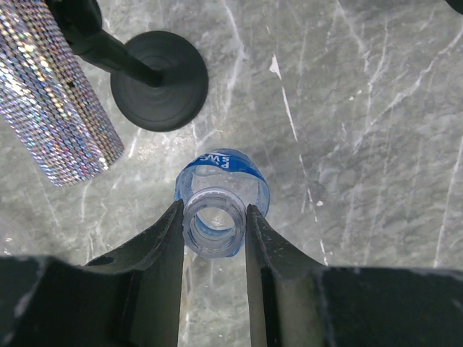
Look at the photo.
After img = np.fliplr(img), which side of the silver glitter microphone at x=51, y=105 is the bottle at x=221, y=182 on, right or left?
Left.
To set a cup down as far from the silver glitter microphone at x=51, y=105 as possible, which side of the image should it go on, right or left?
Right.
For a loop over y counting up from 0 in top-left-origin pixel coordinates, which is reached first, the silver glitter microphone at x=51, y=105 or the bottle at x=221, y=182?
The silver glitter microphone.
